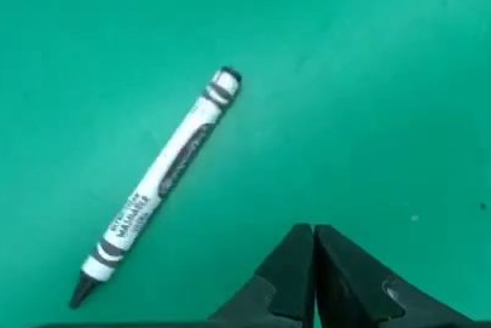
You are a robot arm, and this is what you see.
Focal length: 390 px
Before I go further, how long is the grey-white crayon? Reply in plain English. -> The length of the grey-white crayon is about 94mm.
